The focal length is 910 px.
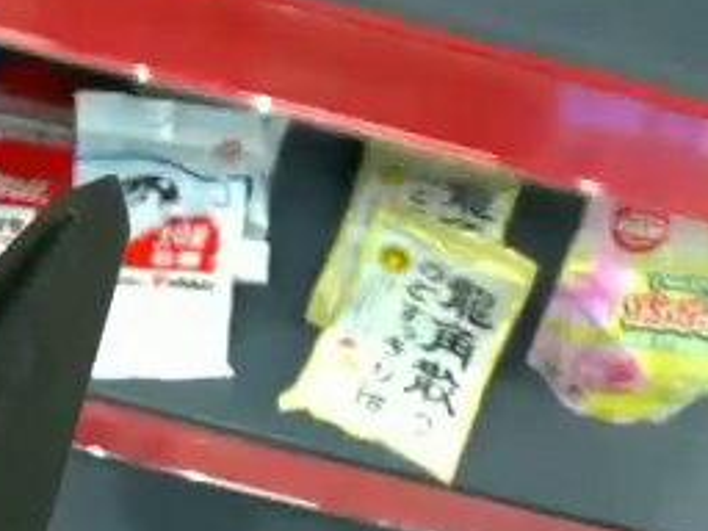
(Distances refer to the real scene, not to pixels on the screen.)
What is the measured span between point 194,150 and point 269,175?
66mm

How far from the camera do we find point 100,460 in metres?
1.033

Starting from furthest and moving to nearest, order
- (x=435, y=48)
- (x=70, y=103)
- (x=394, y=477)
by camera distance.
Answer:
(x=70, y=103)
(x=394, y=477)
(x=435, y=48)

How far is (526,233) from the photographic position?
2.478 feet

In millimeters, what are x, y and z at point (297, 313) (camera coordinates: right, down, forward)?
(-40, 37, 701)

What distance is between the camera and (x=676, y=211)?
303 millimetres

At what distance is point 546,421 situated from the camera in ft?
2.218

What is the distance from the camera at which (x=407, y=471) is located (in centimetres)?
64.7

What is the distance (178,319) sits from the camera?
666mm

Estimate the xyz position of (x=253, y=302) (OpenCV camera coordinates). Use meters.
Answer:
(-0.074, 0.029, 0.700)

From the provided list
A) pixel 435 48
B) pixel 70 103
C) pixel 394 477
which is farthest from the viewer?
pixel 70 103

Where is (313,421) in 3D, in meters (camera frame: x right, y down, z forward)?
(-0.026, 0.111, 0.656)

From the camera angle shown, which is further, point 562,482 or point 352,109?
point 562,482

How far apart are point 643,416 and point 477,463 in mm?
133

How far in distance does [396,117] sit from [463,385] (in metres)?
0.392

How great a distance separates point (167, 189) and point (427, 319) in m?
0.217

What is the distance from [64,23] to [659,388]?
488mm

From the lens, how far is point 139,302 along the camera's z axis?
66.7 cm

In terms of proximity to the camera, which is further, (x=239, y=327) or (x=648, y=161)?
(x=239, y=327)

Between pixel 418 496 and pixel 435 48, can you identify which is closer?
pixel 435 48

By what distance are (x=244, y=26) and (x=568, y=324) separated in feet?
1.280

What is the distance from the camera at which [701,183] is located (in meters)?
0.295

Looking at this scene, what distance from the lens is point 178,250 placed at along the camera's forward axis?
0.677m
